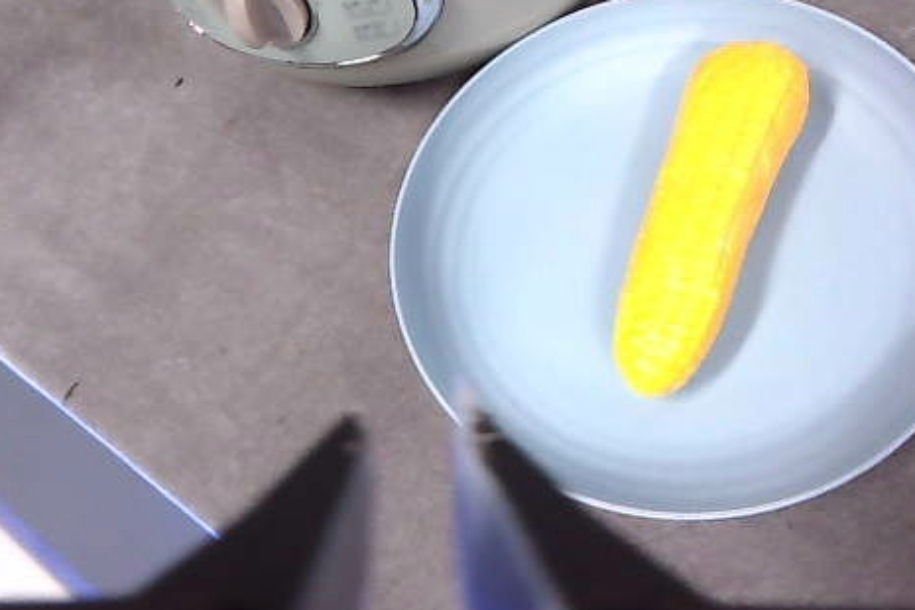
the on-screen vertical direction for getting the light-blue plate at pixel (858, 311) to the corn is up
For horizontal centring in the image, the light-blue plate at pixel (858, 311) has to move to the left.
